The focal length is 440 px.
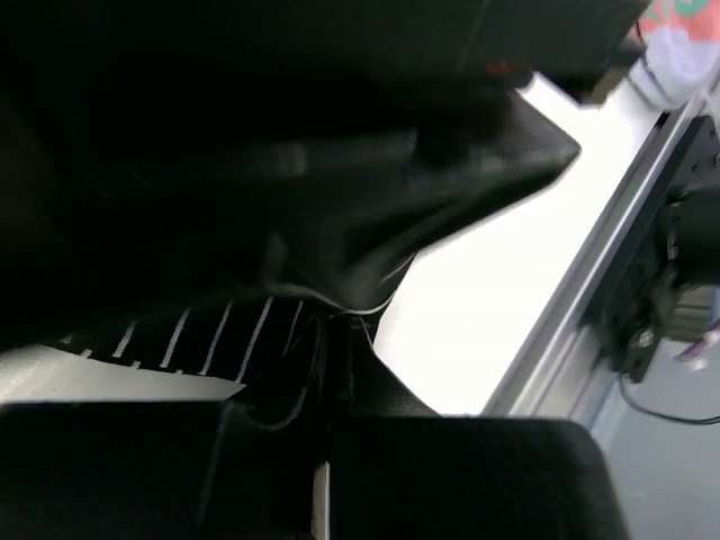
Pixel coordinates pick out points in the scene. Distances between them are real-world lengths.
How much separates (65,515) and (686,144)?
0.382 meters

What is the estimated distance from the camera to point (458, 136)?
63 mm

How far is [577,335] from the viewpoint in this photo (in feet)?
0.814

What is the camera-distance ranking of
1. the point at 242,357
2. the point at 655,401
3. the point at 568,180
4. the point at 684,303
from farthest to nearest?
1. the point at 684,303
2. the point at 655,401
3. the point at 568,180
4. the point at 242,357

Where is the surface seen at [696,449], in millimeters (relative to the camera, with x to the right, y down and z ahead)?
(265, 138, 341)

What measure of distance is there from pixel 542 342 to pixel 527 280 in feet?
0.118

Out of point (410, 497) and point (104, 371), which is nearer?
point (410, 497)

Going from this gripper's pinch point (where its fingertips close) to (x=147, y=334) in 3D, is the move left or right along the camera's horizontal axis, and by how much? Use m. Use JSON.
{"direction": "left", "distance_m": 0.054}

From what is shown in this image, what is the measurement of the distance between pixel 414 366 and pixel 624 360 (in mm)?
156

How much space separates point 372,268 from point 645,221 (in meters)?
0.254

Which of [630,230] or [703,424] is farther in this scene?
[703,424]

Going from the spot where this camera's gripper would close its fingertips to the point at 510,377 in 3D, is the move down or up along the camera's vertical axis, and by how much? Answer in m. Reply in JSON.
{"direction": "down", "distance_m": 0.035}

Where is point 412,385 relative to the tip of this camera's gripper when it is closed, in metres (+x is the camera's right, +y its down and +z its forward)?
(0.028, 0.029, 0.035)

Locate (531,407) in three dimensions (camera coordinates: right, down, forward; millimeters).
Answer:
(89, 70, 226)

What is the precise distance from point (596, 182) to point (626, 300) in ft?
0.235

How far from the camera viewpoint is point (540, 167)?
0.070 m

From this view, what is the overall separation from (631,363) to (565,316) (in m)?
0.065

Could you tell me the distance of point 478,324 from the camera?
205 millimetres

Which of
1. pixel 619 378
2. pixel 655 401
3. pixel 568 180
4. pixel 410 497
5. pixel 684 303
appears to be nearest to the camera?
pixel 410 497

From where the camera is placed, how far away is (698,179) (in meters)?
0.305

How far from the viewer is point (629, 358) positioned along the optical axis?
0.262 m

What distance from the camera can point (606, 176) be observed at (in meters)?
0.262

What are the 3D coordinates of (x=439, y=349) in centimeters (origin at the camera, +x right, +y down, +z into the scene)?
(3.5, 3.3, 19.1)

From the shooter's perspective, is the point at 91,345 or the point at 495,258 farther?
the point at 495,258

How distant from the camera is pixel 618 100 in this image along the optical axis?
0.872 ft

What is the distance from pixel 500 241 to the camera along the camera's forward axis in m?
0.211

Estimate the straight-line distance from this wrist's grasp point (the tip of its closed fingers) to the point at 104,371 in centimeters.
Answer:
7.1
